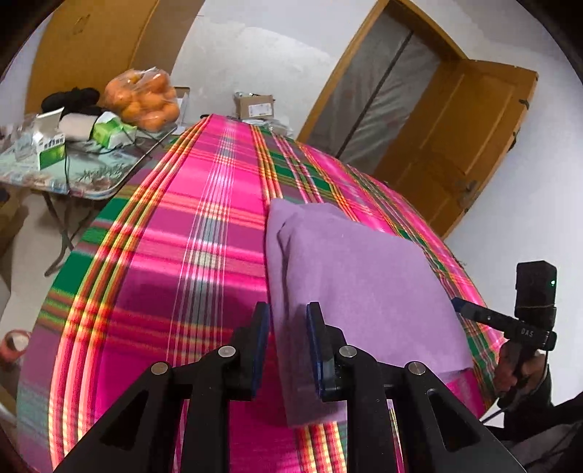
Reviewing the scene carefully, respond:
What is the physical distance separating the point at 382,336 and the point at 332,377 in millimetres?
78

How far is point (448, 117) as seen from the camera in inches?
42.68

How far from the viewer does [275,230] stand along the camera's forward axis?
0.690ft

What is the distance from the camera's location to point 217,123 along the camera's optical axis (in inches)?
18.33

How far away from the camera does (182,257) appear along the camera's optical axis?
0.156 metres

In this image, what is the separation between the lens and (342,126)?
159.5 centimetres

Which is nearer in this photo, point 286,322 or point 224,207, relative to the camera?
point 286,322

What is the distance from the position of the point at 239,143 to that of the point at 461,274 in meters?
0.623

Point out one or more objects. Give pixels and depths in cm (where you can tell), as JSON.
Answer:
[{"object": "wooden door", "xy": [463, 146], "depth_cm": 95.6}, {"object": "folded purple cloth", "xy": [357, 287], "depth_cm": 15.1}, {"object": "side table", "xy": [84, 175]}, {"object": "pink plaid bed cover", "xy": [190, 255], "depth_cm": 16.1}]

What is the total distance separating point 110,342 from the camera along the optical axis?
8.8 cm

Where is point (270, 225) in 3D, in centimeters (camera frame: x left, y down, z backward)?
(1.8, -2.4, -21.5)

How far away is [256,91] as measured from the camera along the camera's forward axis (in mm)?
1128

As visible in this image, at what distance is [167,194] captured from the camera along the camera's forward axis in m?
0.200

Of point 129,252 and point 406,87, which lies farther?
point 406,87

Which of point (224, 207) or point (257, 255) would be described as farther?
point (224, 207)

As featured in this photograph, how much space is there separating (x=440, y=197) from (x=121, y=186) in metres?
1.483

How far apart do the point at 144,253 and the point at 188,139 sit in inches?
10.48

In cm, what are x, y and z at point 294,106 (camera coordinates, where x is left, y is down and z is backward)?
(-3.0, -91.7, -122.7)
